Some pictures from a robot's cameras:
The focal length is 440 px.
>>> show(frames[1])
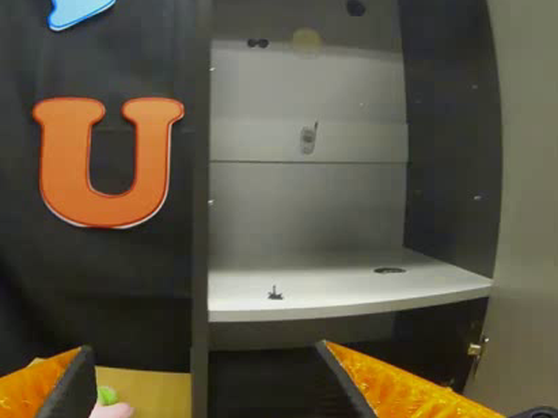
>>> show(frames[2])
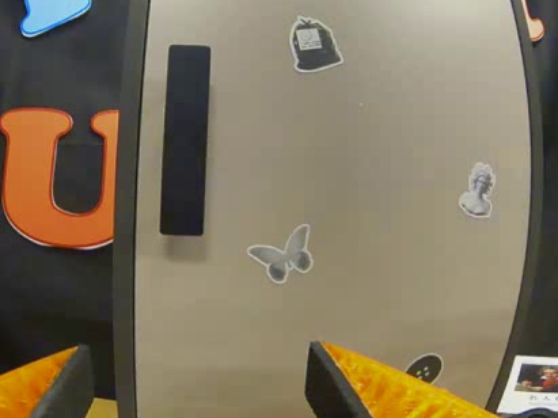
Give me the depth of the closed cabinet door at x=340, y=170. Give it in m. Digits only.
0.331
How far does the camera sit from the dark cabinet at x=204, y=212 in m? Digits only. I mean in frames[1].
0.378
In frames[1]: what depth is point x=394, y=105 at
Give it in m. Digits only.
0.674
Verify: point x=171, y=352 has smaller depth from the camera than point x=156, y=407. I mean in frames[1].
no
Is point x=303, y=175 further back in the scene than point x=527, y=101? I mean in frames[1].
yes
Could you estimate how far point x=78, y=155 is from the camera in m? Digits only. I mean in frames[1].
0.752
